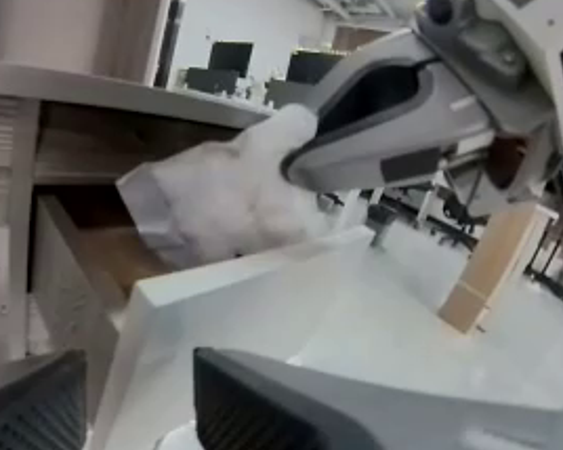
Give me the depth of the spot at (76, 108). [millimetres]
Close to 136 millimetres.

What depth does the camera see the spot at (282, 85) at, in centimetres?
It's 260 centimetres away.

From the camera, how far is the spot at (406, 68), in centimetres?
Close to 18 centimetres.

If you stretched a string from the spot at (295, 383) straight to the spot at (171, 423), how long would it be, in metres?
About 0.11 metres apart.

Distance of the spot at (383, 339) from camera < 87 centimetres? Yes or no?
No.

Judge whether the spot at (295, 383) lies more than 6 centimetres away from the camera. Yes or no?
Yes.

